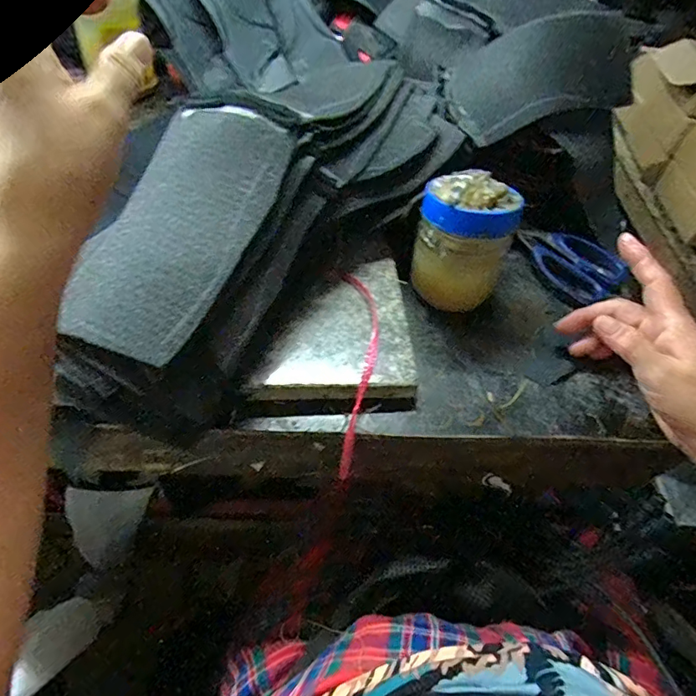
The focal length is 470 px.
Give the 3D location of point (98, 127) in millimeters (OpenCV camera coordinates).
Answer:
(-107, -95, 201)

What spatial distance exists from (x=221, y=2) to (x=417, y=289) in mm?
492

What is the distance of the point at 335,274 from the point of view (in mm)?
393

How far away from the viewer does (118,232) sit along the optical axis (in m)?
0.307

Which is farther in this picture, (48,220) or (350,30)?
(350,30)

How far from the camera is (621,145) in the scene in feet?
3.820

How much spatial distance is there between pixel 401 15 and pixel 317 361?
0.408 meters

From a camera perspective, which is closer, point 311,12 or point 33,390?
point 33,390

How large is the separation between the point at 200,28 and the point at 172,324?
52.0 centimetres

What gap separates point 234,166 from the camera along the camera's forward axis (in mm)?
322

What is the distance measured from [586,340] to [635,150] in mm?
1023

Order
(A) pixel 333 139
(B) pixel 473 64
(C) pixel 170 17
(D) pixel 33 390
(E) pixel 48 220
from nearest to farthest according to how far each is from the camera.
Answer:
(E) pixel 48 220
(D) pixel 33 390
(A) pixel 333 139
(B) pixel 473 64
(C) pixel 170 17

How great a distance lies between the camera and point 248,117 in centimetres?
32.4

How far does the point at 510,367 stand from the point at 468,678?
21.5cm

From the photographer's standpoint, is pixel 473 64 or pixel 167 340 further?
pixel 473 64

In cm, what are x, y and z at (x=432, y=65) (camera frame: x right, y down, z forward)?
(8.5, -28.1, 46.6)

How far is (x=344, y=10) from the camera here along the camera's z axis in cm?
69.8

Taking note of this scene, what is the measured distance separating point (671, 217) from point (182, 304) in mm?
1084

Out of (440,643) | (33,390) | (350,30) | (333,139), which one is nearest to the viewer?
(33,390)

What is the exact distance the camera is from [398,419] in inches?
13.51

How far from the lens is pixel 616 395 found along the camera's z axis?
371mm

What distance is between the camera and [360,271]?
1.345 feet

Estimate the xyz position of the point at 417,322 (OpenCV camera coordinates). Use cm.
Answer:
(5.8, -2.1, 39.1)
